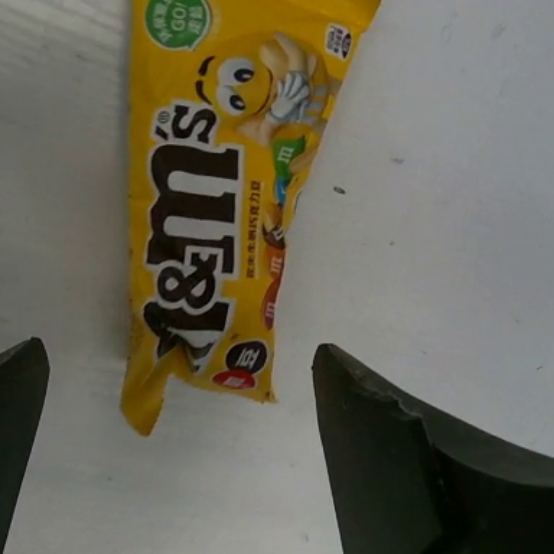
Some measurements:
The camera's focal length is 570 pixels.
Question: For alignment with the chip bag at (x=248, y=26), is a left correction of the hand required?
Answer: no

Question: What's the distance from my viewpoint to the chip bag at (x=248, y=26)? Round it. Answer in a sentence.
Answer: Looking through the camera, the chip bag at (x=248, y=26) is about 14 cm away.

